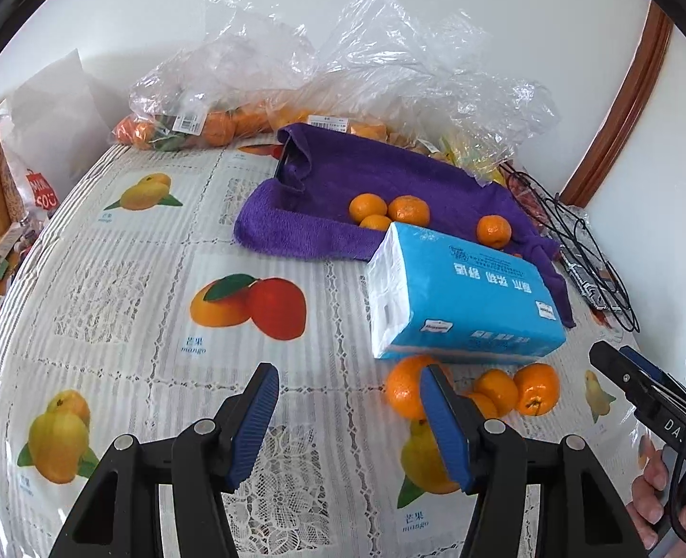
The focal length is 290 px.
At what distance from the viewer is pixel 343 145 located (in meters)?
0.361

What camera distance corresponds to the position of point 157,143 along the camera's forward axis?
0.286 metres

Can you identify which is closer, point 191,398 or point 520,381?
point 191,398

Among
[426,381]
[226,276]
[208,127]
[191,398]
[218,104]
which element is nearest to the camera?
[426,381]

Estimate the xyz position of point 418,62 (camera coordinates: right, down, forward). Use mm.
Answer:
(67, -197, 206)

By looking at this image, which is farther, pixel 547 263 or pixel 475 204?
pixel 475 204

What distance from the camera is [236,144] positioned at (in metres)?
0.344

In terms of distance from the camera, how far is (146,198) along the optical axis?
23.8cm

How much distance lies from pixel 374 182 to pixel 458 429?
0.324 metres

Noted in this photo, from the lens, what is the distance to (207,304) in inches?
7.40

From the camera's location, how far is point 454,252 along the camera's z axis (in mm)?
198

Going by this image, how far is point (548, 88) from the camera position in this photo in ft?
1.321

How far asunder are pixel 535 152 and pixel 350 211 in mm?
561

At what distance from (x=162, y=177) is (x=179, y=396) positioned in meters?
0.239

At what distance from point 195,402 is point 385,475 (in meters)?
0.119

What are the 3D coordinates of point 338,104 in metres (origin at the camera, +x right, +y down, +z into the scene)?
(-0.007, -0.232, 0.342)

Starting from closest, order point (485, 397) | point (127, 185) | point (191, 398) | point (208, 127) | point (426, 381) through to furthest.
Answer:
point (426, 381) < point (191, 398) < point (485, 397) < point (127, 185) < point (208, 127)

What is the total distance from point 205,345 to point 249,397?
99 millimetres

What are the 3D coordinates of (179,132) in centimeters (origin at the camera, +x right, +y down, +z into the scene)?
(-19.3, -17.5, 27.5)

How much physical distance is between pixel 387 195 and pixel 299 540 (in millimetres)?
338

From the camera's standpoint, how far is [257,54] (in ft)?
0.745

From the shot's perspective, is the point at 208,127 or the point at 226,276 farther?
the point at 208,127

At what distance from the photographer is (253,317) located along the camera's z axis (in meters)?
0.192
